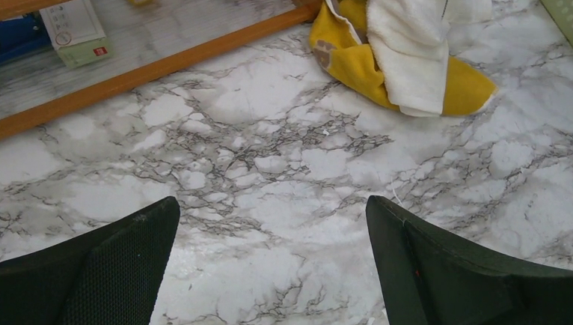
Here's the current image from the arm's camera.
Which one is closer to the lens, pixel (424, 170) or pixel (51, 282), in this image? pixel (51, 282)
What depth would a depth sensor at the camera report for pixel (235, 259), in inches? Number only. 14.1
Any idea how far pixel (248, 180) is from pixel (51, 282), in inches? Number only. 12.5
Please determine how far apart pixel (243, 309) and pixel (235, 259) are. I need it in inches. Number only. 2.1
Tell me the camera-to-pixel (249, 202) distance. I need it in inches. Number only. 14.9
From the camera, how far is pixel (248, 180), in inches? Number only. 15.2
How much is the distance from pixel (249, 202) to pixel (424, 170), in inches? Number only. 9.1
